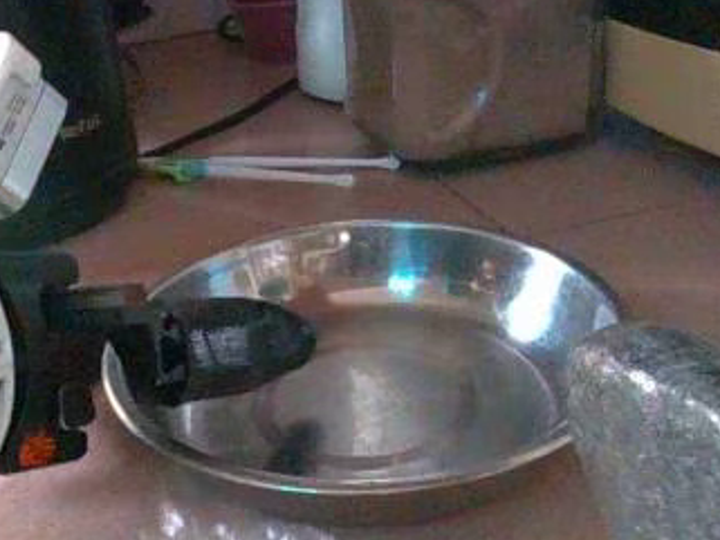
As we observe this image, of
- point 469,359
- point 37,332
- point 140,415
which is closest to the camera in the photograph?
point 37,332

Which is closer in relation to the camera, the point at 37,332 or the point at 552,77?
the point at 37,332

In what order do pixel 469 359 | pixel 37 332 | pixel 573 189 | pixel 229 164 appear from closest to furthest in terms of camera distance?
pixel 37 332 → pixel 469 359 → pixel 573 189 → pixel 229 164

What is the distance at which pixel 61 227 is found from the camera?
0.436 m

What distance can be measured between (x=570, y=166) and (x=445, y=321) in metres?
0.168

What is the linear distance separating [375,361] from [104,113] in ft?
0.699

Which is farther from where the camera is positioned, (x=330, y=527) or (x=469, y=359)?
(x=469, y=359)

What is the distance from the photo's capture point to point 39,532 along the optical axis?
256 millimetres

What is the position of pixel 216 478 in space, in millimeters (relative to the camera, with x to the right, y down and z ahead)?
(-40, 58, 243)

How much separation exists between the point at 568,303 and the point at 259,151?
0.884 ft

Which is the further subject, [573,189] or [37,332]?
[573,189]

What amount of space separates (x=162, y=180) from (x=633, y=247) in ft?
0.822

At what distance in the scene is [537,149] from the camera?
482 millimetres

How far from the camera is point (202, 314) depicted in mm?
255

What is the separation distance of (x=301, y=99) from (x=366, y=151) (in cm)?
11.8

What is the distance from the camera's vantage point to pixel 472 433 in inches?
11.11

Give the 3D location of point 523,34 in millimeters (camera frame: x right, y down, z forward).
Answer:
(76, -113, 449)

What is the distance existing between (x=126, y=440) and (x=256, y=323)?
0.224ft

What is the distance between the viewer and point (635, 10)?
449 mm

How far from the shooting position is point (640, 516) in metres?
0.086

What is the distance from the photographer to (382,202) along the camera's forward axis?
45.0 cm

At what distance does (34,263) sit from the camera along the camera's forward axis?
0.779ft

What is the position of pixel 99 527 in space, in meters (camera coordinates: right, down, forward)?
(-0.078, 0.077, 0.256)
